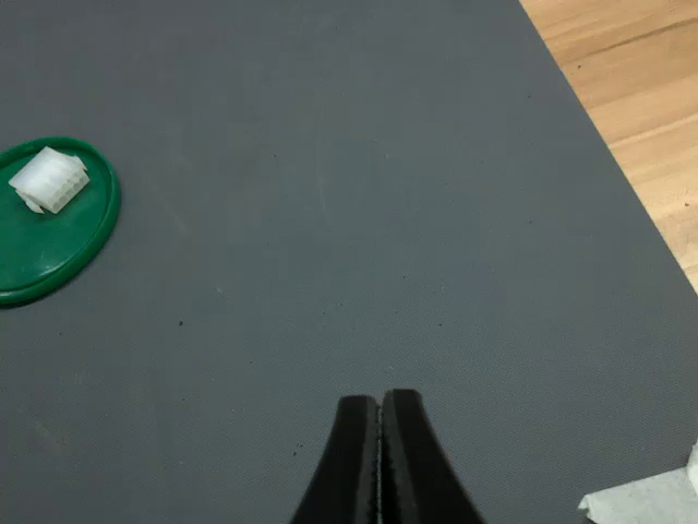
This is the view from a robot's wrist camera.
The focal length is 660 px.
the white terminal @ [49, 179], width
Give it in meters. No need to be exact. I'd estimate 0.03 meters.
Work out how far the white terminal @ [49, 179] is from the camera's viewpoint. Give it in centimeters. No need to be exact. That's 30 centimeters.
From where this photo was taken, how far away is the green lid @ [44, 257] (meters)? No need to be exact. It's 0.29 meters away.
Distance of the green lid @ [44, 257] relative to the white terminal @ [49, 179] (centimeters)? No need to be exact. Around 4 centimeters.
